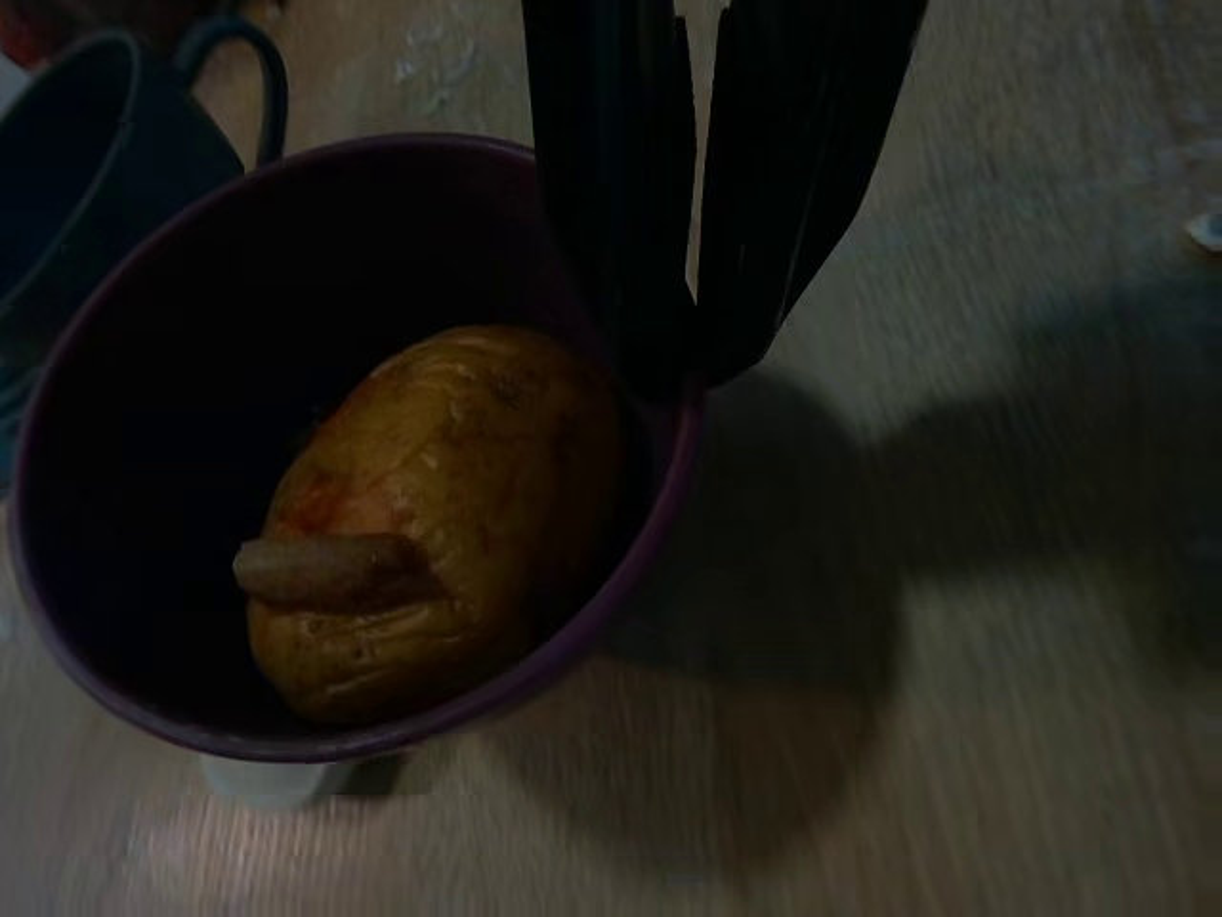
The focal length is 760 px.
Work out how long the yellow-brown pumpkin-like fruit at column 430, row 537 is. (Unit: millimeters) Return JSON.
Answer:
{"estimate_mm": 67}
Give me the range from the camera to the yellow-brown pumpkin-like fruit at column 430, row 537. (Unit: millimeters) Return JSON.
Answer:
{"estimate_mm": 102}
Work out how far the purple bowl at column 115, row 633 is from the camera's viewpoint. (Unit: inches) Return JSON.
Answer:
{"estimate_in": 4}
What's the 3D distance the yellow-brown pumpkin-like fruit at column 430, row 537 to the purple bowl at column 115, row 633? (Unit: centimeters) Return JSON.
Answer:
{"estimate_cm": 5}
